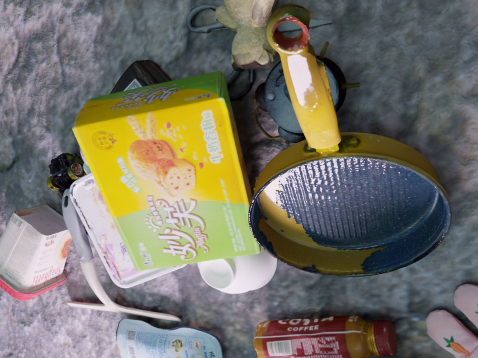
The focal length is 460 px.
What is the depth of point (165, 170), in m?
0.486
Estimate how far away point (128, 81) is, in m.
0.620
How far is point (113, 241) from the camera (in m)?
0.630
